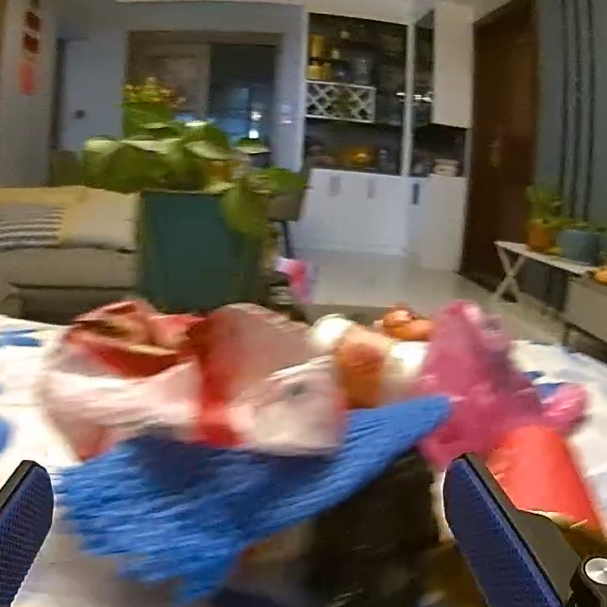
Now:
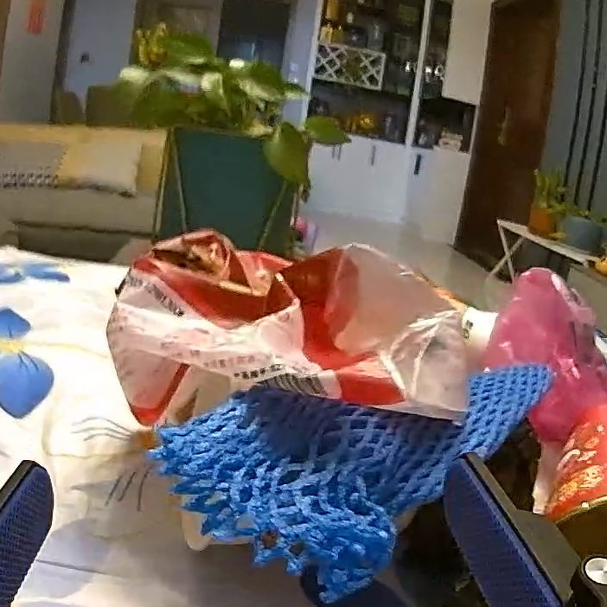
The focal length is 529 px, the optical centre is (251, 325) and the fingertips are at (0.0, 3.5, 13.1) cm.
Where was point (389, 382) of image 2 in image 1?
[245, 426]
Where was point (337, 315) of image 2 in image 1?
[220, 368]
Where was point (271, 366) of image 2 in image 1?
[149, 416]
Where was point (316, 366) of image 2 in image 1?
[192, 414]
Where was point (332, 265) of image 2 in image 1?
[214, 326]
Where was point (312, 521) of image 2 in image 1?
[173, 543]
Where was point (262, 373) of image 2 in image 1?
[141, 423]
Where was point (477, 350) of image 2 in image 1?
[403, 383]
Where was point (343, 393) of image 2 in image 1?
[207, 437]
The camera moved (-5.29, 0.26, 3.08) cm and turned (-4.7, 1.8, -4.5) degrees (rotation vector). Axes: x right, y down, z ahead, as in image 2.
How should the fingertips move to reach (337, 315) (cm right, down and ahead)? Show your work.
Same point in image 1: (220, 368)
Lens distortion: small
Corrected for the turn = (220, 368) rotated by (4.7, -1.8, 4.5) degrees = (202, 321)
Disparity in x = 202 - 337 = -135 px
Pixels from centre = 202 - 251 = -49 px
Depth = (focal length * move right - pixels from centre * move ahead) / disparity = (529 * (-5.29) - (-49) * 3.08) / (-135) = (-2798.41 - (-150.92)) / (-135) = -2647.49 / (-135) = 19.6 cm
Right of the camera = (x - centre x) * depth / focal length = (337 - 251) * 19.6 / 529 = 3.2 cm
Down from the camera = (y - centre y) * depth / focal length = (315 - 325) * 19.6 / 529 = -0.4 cm
Offset = (right, down, depth) - fingertips = (3.2, -0.4, 19.6) - (0.0, 3.5, 13.1) = (3.2, -3.9, 6.5) cm
Would closing now pinch that exact spot? no
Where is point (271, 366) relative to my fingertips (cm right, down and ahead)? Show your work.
Same point in image 1: (149, 416)
Lens distortion: small
Corrected for the turn = (149, 416) rotated by (4.7, -1.8, 4.5) degrees = (128, 363)
Disparity in x = 128 - 271 = -143 px
Pixels from centre = 128 - 251 = -123 px
Depth = (focal length * move right - pixels from centre * move ahead) / disparity = (529 * (-5.29) - (-123) * 3.08) / (-143) = (-2798.41 - (-378.84)) / (-143) = -2419.57 / (-143) = 16.9 cm
Right of the camera = (x - centre x) * depth / focal length = (271 - 251) * 16.9 / 529 = 0.6 cm
Down from the camera = (y - centre y) * depth / focal length = (366 - 325) * 16.9 / 529 = 1.3 cm
Offset = (right, down, depth) - fingertips = (0.6, 1.3, 16.9) - (0.0, 3.5, 13.1) = (0.6, -2.2, 3.8) cm
Would closing now pinch that exact spot? no
